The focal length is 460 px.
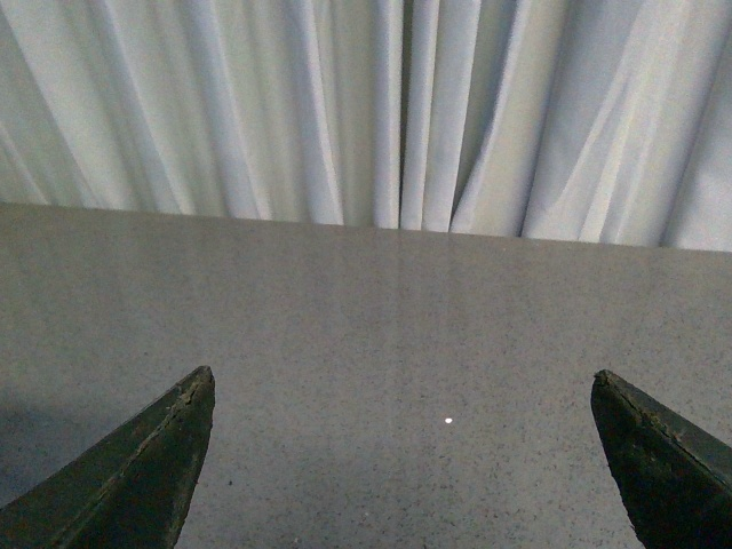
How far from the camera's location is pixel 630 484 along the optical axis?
86mm

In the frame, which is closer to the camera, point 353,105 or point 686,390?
point 686,390

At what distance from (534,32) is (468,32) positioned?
73 mm

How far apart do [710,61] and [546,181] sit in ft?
0.658

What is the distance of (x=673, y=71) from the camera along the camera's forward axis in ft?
1.611

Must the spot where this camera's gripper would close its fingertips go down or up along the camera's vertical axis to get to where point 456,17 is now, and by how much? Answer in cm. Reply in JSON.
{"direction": "up", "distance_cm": 30.3}

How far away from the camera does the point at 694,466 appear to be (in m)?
0.071

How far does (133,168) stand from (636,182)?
752 millimetres

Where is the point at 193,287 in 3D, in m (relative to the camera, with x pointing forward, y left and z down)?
(0.570, 0.216, 0.010)

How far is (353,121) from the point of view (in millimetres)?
618

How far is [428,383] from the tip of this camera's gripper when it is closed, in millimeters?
329

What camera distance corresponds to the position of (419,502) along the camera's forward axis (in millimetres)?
320

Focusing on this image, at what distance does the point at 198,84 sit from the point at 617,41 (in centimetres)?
52.4

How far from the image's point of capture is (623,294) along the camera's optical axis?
1.703 feet

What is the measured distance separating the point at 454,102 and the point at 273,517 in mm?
467

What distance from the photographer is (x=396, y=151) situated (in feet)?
1.980

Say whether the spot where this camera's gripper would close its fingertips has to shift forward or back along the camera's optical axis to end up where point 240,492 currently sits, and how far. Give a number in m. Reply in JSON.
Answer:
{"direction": "forward", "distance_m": 0.232}

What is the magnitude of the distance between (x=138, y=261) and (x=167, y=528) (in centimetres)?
62.4

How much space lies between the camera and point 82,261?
63.6cm

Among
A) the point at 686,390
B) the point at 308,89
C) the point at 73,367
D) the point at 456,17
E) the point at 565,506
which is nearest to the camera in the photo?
the point at 565,506

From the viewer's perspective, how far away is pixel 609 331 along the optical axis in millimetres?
466

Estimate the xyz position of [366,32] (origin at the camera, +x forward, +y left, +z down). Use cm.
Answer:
(54.2, 0.0, -29.6)

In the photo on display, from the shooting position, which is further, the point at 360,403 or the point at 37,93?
the point at 37,93

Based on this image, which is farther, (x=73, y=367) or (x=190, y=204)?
(x=190, y=204)

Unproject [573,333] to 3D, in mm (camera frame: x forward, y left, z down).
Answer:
(467, -213, 55)

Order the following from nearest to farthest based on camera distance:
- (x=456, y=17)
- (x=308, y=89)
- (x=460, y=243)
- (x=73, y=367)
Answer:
(x=73, y=367), (x=456, y=17), (x=308, y=89), (x=460, y=243)

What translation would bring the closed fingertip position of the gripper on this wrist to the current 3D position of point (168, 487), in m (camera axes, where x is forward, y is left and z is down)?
(-0.021, 0.043, 0.014)
